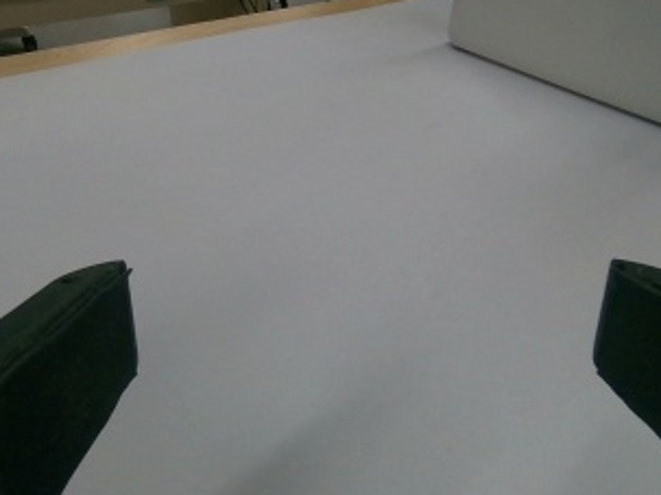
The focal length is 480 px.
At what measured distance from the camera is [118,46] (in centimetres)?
42.4

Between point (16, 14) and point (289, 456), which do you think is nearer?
point (289, 456)

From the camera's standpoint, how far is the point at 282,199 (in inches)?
9.70

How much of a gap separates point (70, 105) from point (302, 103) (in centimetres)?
15.2

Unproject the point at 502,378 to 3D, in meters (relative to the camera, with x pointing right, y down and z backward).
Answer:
(0.064, 0.049, -0.177)

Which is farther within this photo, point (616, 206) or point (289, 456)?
point (616, 206)

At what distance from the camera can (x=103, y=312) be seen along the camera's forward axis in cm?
8.0

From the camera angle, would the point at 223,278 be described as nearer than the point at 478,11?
Yes

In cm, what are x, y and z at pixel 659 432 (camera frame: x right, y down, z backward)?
(5.6, 3.2, -8.2)

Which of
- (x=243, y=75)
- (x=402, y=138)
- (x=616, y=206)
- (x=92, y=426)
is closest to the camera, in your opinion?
(x=92, y=426)

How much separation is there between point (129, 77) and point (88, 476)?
0.948 ft

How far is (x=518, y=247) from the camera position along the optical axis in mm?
236

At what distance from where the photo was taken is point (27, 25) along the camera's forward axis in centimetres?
117.6

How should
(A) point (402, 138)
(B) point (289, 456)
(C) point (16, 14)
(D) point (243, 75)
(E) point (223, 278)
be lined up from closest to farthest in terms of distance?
(B) point (289, 456), (E) point (223, 278), (A) point (402, 138), (D) point (243, 75), (C) point (16, 14)

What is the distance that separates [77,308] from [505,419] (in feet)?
0.474

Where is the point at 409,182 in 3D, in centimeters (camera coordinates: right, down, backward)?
(4.4, -3.7, -27.1)

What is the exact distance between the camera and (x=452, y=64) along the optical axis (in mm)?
415

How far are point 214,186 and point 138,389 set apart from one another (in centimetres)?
12.2

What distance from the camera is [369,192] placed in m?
0.258

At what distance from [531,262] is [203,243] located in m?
0.154

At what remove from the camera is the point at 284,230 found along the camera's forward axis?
0.750 feet

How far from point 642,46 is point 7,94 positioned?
1.435 feet

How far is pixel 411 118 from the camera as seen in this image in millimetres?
330
